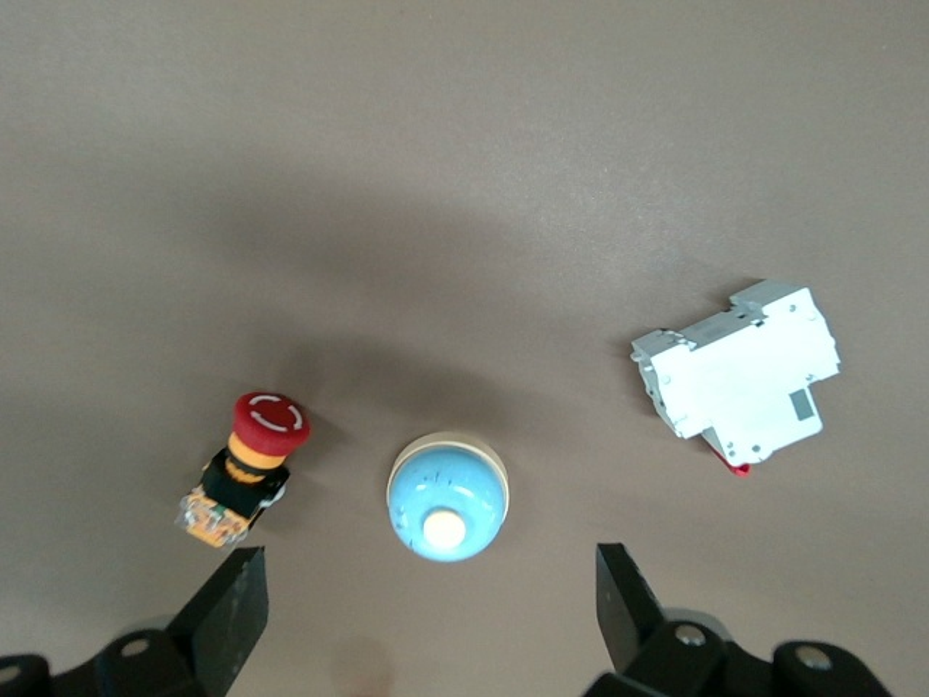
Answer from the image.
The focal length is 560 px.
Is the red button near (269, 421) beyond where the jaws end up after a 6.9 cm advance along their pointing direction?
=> yes
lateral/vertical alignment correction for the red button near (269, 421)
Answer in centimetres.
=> left: 8.3 cm, up: 1.4 cm
